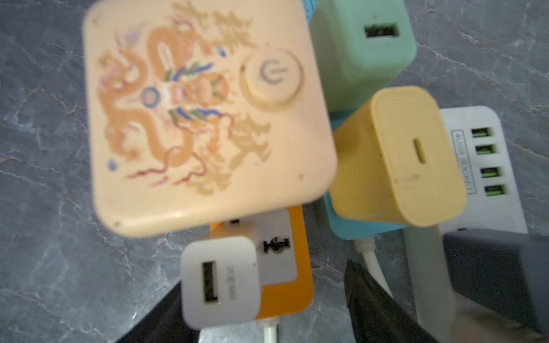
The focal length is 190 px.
[INFO] closer to viewer the green charger at (362, 56) vs the white USB strip at (481, 166): the green charger
[INFO] the cream cube socket at (205, 119) depth estimate: 0.05 m
[INFO] sensor-to-orange socket strip at (296, 290) distance: 0.09 m
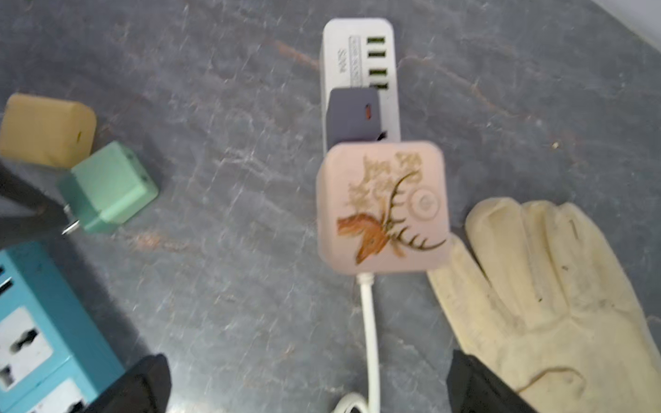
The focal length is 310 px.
[INFO] closer to viewer the dark grey plug at (355, 117) vs point (426, 2): the dark grey plug at (355, 117)
[INFO] the white socket strip at (358, 56) depth estimate: 0.21 m
[INFO] sensor-to-point (490, 57) distance: 0.26 m
